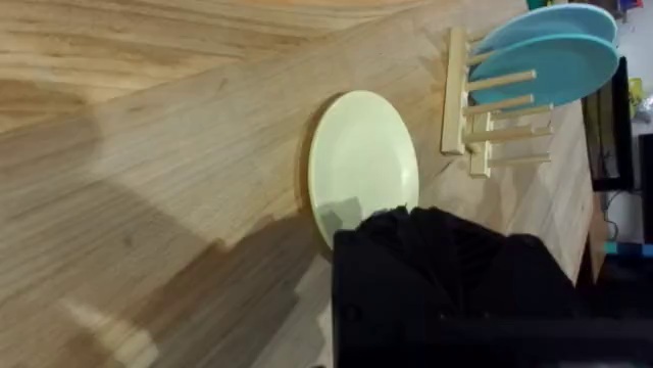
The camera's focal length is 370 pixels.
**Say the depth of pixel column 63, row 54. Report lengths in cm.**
12.6

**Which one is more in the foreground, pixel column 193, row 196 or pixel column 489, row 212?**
pixel column 193, row 196

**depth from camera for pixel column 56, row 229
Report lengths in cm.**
12.2

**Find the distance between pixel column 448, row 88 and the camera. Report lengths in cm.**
33.7

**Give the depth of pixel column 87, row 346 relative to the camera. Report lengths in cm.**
12.7

